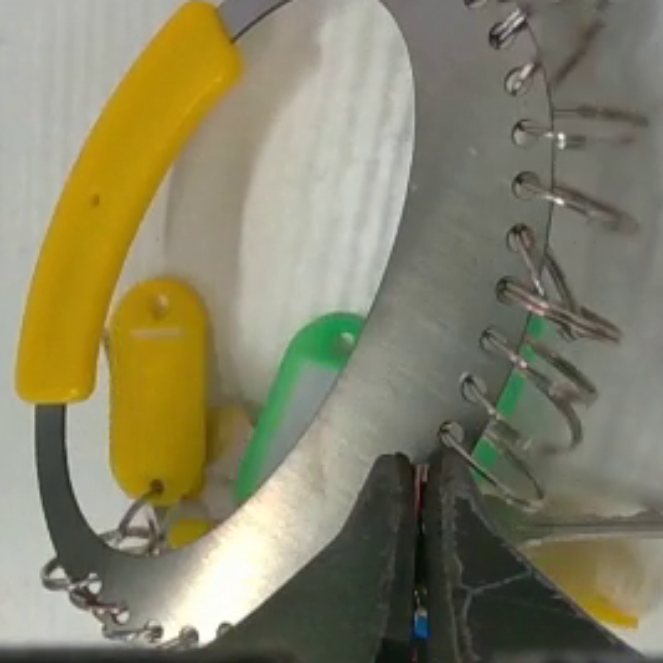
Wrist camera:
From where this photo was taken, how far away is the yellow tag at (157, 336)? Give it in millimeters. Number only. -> 192
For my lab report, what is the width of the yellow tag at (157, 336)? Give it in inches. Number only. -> 0.7
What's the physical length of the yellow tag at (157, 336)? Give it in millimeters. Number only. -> 45
